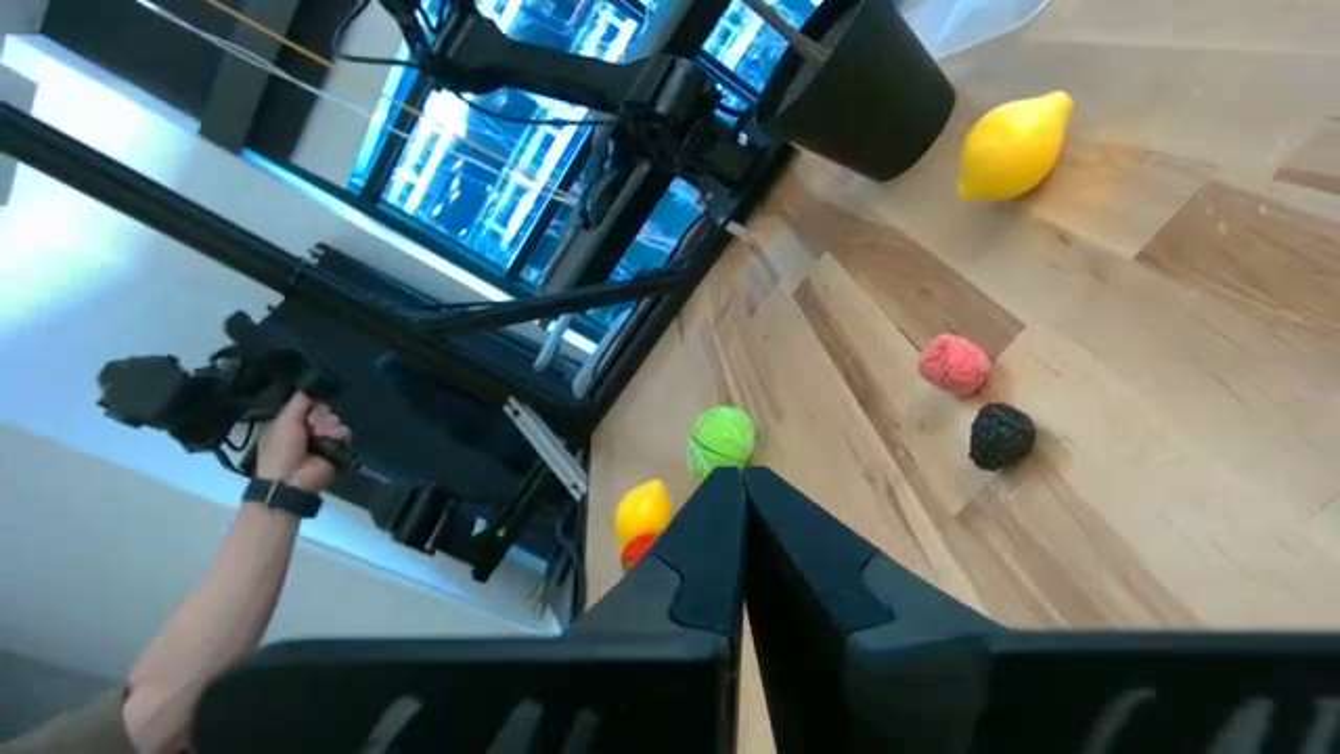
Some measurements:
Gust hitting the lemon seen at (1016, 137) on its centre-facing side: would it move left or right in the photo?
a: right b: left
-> a
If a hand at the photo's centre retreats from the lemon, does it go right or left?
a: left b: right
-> a
